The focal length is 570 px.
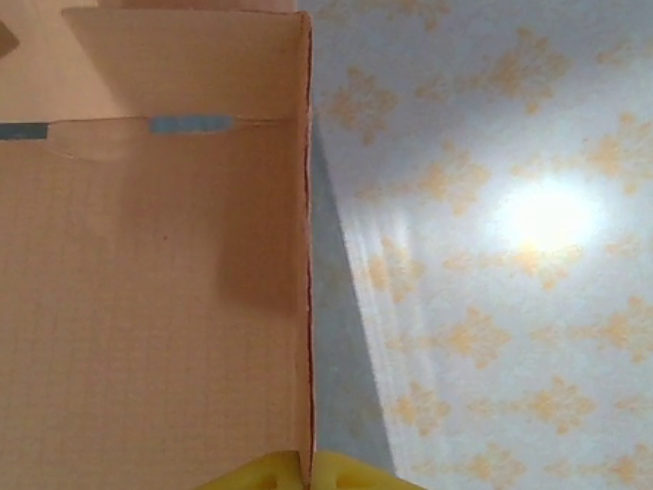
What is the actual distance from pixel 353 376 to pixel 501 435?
0.535 ft

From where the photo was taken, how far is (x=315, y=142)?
0.463m

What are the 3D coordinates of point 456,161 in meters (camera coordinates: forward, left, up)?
(0.451, -0.100, 0.064)

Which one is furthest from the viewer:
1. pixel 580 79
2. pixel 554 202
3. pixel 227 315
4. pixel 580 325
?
pixel 580 325

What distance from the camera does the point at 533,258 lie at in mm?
462

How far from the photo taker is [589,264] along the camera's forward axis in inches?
17.80

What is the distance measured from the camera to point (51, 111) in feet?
0.411

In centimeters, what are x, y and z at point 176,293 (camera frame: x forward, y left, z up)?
(10.5, 2.8, -0.9)

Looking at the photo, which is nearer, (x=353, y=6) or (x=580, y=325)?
(x=353, y=6)

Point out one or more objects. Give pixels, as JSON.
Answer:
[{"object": "upright wall", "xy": [300, 283]}]

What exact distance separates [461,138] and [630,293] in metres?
0.180

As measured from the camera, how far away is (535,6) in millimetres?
399

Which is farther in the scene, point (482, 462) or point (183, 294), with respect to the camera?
point (482, 462)

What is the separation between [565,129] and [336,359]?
0.790ft

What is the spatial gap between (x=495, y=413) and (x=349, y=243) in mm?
207

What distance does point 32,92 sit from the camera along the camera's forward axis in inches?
4.77

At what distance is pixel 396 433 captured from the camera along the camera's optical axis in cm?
56.1

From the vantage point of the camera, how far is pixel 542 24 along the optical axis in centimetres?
40.2
